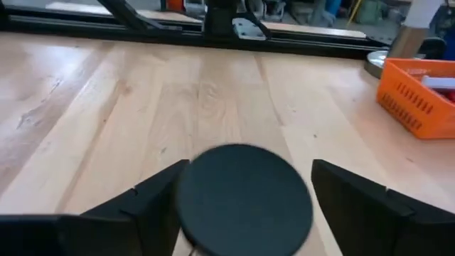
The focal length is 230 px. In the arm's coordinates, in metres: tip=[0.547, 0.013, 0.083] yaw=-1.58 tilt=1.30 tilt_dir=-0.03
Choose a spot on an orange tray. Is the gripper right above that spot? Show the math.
Orange tray: at (422, 109)
Where the gripper would land: (234, 250)
Error right in the image ~ 0.215 m
Error up in the image ~ 0.147 m
Image right, in the arm's axes = (cos(yaw), sin(yaw)) = (cos(-1.58), sin(-1.58)) = (-0.009, -1.000)
Image up, in the arm's axes = (-sin(yaw), cos(yaw)) = (1.000, -0.009)
Move = error right * image right + error up * image up = 0.215 * (-0.009, -1.000) + 0.147 * (1.000, -0.009) = (0.145, -0.216) m
Target = tip + move = (0.547, 0.013) + (0.145, -0.216) = (0.692, -0.203) m
Length of the move = sqrt(0.145**2 + (-0.216)**2) = 0.260 m
Lined up (within 0.02 m)? 0.260 >= 0.02, so no
